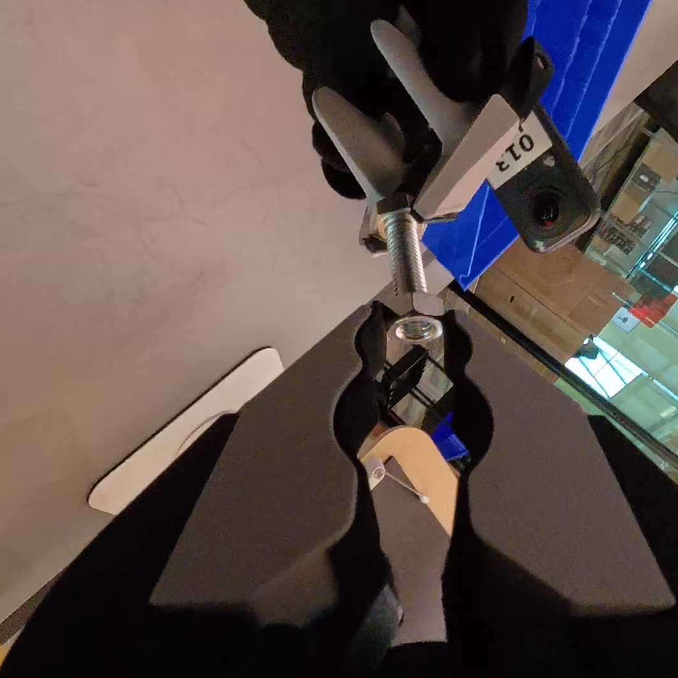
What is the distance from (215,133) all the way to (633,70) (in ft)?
3.125

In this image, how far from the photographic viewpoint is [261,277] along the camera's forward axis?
473 millimetres

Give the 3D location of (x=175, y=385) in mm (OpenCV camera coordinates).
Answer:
(-144, 44, 488)

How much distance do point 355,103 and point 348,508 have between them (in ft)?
0.583

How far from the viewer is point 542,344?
362.5 centimetres

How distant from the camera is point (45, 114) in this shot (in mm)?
263

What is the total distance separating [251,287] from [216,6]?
22.6 centimetres

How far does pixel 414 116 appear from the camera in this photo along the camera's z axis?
0.221m

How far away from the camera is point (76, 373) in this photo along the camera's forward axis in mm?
387

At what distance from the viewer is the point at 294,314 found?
0.561 metres

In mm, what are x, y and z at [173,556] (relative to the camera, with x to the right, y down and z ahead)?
(-22, 29, 71)

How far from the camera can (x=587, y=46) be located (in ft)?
1.601

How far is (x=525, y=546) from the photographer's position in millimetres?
66

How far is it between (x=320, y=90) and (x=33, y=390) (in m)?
0.288

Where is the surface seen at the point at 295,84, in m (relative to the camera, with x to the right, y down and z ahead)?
(-0.025, -0.167, 0.354)

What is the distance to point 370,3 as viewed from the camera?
19.3 cm
